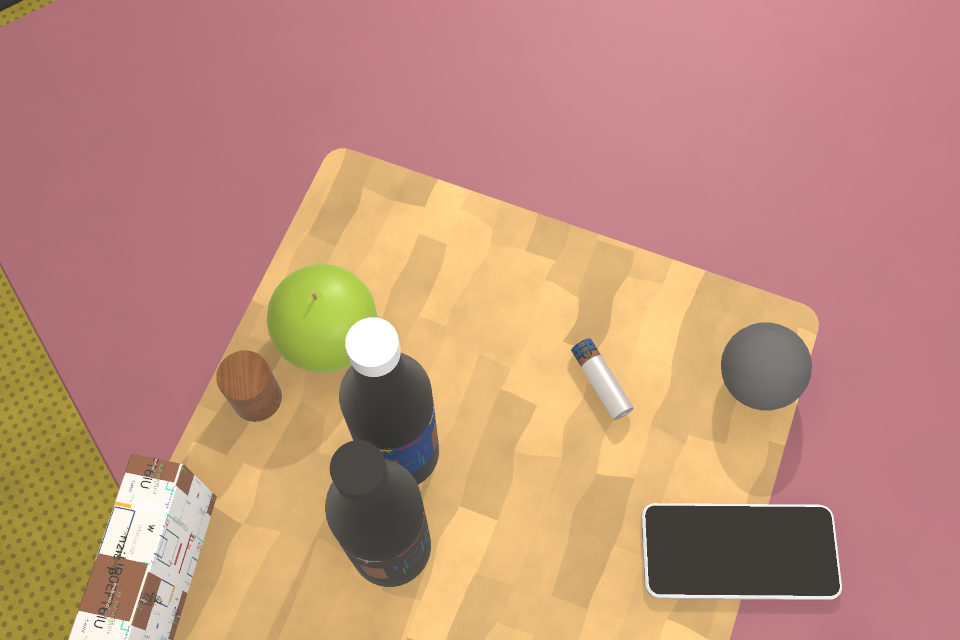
How far is the cylinder located at (249,385) from where the picture was taken in centimetres? Number only.
Answer: 76.9
the ball located at (766,366) or the bottle located at (389,398) nearer to camera
Answer: bottle
depth from camera for the point at (381,431)
Give it in centimetres. Number only.
Answer: 66.1
Depth of the phone located at (740,551) from the viewer in centimetres? Number only.
Answer: 76.9
Can you tell if the point at (320,279) is more than 50 cm away from the camera? Yes or no?
Answer: Yes.
Depth of the point at (179,471) from the viewer in centimetres? Number only.
Answer: 70.0
At what distance from the camera does the point at (340,175) appear in centimetres? Number only.
Answer: 89.8
